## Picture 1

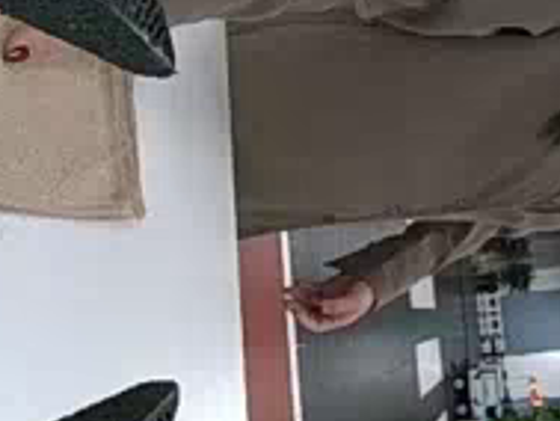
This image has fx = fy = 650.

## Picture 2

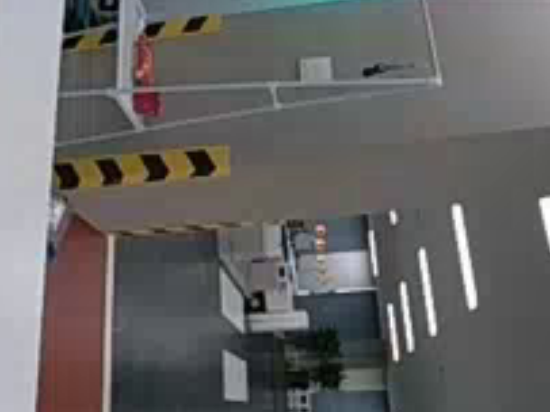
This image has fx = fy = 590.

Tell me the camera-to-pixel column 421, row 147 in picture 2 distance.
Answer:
2.27 meters
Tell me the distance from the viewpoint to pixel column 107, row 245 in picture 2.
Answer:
3.15 meters
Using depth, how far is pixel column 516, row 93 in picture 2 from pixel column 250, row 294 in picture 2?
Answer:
7.14 meters
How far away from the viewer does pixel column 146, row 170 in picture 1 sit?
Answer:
0.55 meters
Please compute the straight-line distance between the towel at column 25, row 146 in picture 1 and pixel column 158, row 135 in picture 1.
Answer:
0.17 meters
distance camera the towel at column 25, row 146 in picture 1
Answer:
0.42 meters
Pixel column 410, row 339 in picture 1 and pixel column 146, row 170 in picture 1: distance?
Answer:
6.07 meters
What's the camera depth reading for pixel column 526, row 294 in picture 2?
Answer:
4.82 meters
